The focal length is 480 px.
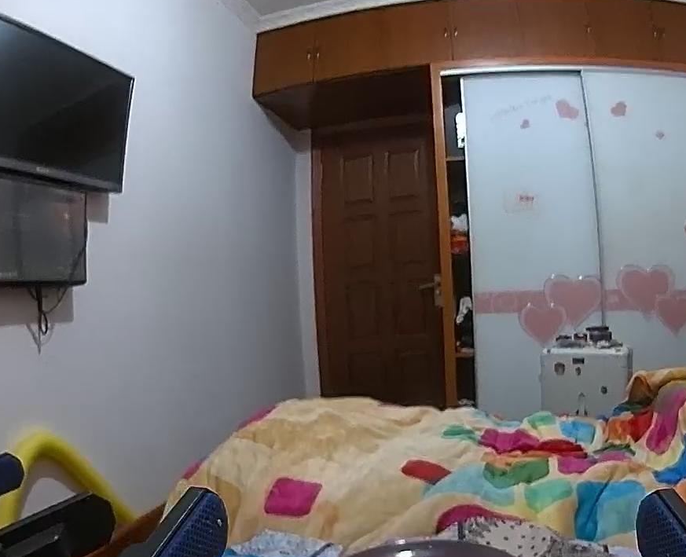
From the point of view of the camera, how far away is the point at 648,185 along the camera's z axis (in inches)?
75.34

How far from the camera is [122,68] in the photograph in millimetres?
1606

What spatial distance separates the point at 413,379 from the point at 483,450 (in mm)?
1894

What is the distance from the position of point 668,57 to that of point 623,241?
1.046 meters

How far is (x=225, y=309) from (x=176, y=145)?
790mm

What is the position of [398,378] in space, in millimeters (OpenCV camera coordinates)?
(324, 592, 2838)

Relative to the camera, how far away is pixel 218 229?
226.5 centimetres

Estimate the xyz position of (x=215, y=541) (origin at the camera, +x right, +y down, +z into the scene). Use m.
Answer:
(-0.033, 0.060, 0.100)

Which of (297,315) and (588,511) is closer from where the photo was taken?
(588,511)

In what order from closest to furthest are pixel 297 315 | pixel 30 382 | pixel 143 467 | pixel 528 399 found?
pixel 30 382 → pixel 143 467 → pixel 528 399 → pixel 297 315

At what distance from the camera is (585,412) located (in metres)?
1.621

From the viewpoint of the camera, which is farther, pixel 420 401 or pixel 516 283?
pixel 420 401

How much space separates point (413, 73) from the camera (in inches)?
93.34

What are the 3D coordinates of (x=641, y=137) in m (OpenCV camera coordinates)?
(1.364, -0.737, 1.935)

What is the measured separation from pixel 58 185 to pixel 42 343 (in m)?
0.459

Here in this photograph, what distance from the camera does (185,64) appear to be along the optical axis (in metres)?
1.994

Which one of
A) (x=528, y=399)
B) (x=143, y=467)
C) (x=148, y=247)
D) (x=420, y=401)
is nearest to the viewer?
(x=143, y=467)

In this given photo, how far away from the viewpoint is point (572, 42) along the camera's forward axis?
80.45 inches

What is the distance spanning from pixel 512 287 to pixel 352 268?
113.0 centimetres

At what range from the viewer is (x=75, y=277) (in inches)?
51.60

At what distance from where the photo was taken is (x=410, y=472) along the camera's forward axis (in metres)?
0.751

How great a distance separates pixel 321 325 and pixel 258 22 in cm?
192.4

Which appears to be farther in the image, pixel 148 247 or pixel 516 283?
pixel 516 283
